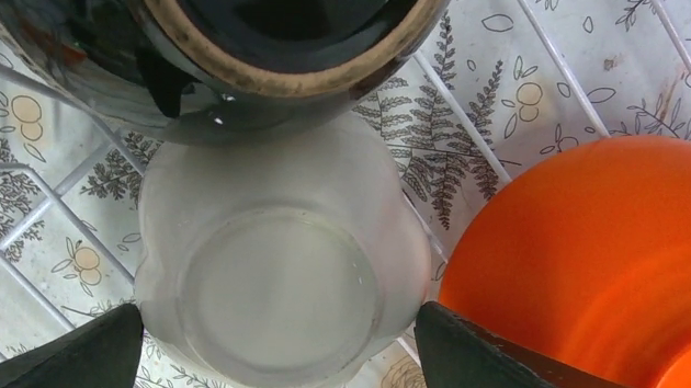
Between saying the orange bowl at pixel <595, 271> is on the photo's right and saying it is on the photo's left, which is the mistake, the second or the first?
the second

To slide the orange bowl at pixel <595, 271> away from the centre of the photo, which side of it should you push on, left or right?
left

